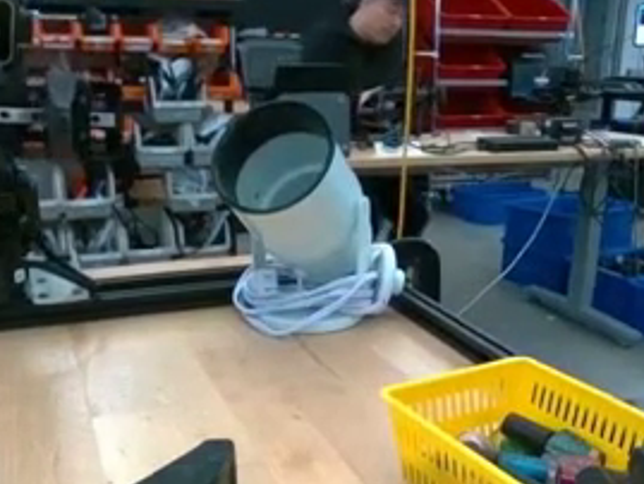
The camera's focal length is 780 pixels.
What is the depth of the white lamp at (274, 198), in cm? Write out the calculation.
True size ≈ 20.0 cm
Endpoints: (237, 120), (338, 329)
Apparent size = √((338 − 237)² + (329 − 120)²) = 232 px
Distance from the camera = focal length × true size / apparent size = 780 × 20.0 / 232 = 67.2 cm
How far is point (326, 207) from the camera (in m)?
0.64
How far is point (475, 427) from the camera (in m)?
0.48
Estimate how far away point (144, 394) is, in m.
0.57
